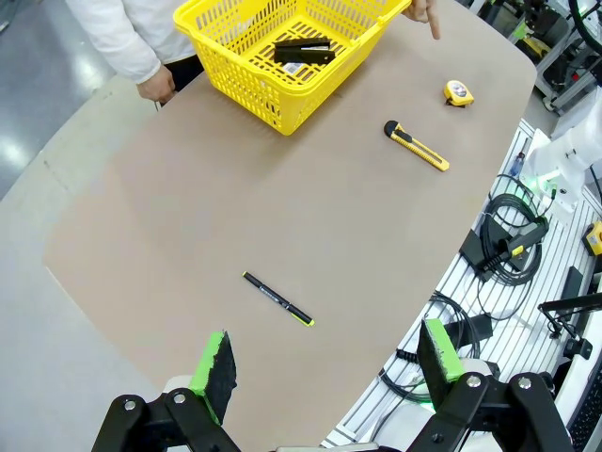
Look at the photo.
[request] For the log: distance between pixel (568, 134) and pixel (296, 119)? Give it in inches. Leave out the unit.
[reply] 28.0
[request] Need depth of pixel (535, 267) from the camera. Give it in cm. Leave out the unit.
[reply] 72.8
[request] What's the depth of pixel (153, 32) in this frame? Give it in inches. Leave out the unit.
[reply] 23.2
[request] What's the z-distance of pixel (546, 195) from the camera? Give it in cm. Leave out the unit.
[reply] 76.0
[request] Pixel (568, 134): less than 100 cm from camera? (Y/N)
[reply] Y
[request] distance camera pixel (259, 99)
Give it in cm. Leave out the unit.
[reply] 50.4
